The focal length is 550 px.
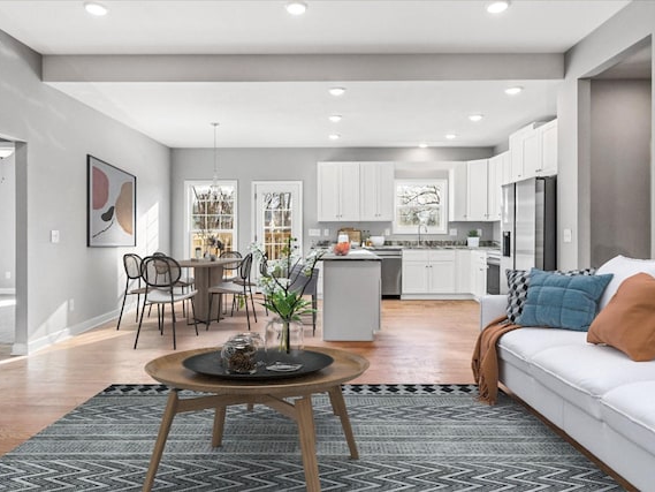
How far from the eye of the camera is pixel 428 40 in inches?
186

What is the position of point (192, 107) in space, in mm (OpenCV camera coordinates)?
(-1558, -1598, 6317)

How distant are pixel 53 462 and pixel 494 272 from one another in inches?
249

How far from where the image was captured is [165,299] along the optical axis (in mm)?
5344

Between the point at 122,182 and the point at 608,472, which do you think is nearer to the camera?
the point at 608,472

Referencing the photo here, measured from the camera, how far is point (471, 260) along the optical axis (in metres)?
8.71

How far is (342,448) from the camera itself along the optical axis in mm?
2655

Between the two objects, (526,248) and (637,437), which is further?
(526,248)

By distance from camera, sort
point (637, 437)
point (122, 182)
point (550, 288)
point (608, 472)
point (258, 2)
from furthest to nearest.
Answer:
point (122, 182)
point (258, 2)
point (550, 288)
point (608, 472)
point (637, 437)

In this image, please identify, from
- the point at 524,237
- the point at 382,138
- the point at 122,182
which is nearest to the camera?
the point at 524,237

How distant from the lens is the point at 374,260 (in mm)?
5394

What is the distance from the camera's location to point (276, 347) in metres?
2.58

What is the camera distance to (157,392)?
11.8 feet

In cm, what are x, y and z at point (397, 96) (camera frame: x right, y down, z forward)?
(74, -158, 578)

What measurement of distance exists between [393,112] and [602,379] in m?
4.82

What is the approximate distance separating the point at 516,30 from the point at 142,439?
4.06m

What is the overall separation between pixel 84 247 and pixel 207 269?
1371mm

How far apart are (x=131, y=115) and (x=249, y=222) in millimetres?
3171

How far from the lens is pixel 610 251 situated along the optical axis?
4.76m

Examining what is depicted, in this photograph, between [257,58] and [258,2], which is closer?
[258,2]

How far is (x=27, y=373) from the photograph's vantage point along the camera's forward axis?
163 inches

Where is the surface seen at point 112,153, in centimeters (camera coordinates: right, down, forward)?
(-269, -115, 680)

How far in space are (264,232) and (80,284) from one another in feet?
13.0
